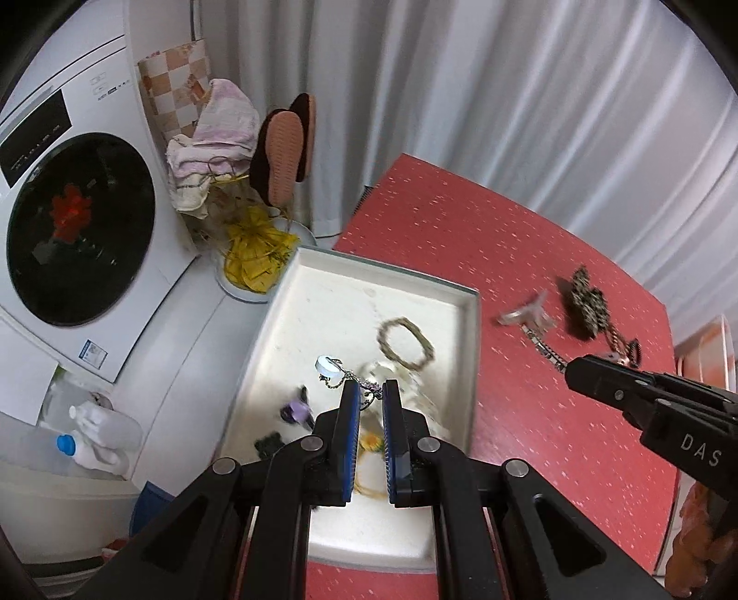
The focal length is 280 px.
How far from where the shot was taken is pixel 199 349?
2.630 feet

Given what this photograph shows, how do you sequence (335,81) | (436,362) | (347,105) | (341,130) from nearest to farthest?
1. (436,362)
2. (335,81)
3. (347,105)
4. (341,130)

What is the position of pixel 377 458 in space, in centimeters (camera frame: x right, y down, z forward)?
(0.4, 12.8, 23.5)

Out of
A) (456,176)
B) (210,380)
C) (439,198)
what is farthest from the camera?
(210,380)

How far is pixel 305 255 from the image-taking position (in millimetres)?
306

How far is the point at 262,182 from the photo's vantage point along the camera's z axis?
55.0 cm

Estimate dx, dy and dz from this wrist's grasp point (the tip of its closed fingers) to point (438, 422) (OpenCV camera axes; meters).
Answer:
(0.064, 0.067, 0.124)

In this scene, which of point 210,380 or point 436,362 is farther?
point 210,380

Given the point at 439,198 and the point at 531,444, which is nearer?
the point at 531,444

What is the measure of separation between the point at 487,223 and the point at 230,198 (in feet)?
2.973

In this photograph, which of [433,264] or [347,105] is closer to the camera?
[433,264]

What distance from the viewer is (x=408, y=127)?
1.881ft

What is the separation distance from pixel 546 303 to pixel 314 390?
33.4 cm

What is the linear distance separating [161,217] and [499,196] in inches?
35.58

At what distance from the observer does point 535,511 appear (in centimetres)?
4.6

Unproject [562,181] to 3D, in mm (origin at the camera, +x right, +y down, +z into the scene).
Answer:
(497, -350, 559)

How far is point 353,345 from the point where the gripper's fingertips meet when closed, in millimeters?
155

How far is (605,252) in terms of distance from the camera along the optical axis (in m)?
0.602

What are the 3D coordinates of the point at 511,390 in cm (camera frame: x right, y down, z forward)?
(15.8, 8.5, 28.8)

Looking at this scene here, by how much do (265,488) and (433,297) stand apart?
28.9 cm

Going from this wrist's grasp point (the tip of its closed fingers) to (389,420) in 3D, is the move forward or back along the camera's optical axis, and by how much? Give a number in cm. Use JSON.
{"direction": "back", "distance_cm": 3.9}

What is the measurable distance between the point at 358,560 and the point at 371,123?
0.828 metres

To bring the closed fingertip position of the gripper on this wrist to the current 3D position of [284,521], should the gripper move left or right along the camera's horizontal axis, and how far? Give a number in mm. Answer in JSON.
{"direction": "left", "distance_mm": 19}

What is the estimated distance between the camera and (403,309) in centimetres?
31.2

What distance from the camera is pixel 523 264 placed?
0.387 m

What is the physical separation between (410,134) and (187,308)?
0.897 meters

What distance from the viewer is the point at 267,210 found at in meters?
1.004
